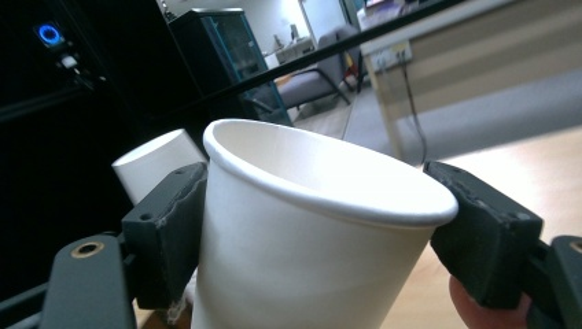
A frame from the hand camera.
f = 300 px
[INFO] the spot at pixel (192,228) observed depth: 7.8 cm.
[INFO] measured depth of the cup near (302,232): 5.7 cm.
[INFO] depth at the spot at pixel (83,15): 121.6 cm.
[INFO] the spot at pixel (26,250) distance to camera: 101.5 cm.
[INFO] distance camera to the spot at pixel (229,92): 116.4 cm.
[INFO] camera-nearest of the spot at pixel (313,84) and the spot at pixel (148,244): The spot at pixel (148,244).
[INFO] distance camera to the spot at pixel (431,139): 185.1 cm.
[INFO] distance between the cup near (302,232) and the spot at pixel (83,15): 156.9 cm.
